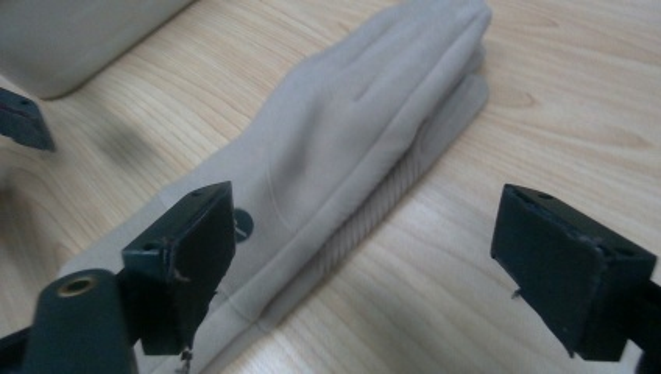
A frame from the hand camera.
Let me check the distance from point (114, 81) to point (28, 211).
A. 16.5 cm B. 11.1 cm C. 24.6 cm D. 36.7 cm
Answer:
B
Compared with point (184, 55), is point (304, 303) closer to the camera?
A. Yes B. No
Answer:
A
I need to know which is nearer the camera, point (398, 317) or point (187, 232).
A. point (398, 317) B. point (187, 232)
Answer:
B
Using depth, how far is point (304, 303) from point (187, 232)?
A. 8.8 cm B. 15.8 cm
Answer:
A
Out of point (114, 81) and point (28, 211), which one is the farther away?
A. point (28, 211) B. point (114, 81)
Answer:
B
